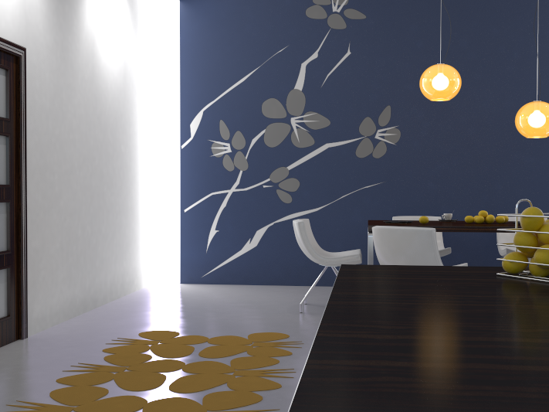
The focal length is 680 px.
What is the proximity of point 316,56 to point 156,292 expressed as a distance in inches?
122

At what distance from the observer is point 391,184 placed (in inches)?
295

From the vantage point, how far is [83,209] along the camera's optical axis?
19.4ft

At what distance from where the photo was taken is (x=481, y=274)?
1571mm

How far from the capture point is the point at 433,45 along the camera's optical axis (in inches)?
292

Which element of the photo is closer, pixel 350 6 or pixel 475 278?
pixel 475 278

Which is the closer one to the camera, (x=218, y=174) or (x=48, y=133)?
(x=48, y=133)

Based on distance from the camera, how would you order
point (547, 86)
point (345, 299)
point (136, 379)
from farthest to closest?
point (547, 86) > point (136, 379) > point (345, 299)

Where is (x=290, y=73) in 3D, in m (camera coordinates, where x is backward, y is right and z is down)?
(-7.63, 0.18, -1.48)

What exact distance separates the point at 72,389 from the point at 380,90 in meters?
4.99

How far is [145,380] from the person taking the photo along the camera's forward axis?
3796mm

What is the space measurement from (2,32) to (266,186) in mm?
3645

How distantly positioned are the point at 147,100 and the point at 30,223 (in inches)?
116

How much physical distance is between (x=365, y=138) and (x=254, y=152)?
125 cm

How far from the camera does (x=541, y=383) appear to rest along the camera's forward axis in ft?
2.19

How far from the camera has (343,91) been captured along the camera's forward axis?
24.8 ft

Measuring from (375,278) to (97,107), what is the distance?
5160 millimetres

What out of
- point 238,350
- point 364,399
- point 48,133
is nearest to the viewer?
point 364,399

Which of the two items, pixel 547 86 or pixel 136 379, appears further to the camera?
pixel 547 86

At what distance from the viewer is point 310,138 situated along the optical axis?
761 cm

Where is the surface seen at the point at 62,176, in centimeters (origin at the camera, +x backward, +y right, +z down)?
(-550, -169, -23)

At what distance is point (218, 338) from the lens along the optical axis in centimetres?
490

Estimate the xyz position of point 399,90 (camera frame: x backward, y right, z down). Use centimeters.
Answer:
(-747, 137, -126)
